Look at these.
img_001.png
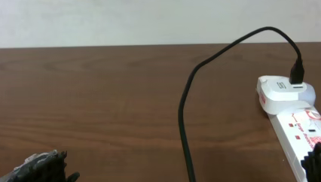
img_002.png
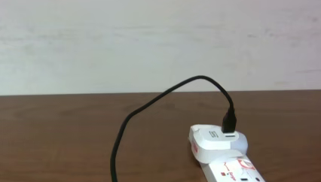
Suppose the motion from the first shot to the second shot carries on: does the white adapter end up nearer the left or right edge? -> left
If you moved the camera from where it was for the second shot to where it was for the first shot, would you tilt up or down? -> down
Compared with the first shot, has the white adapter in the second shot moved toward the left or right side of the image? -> left
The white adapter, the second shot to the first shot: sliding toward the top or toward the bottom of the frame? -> toward the top
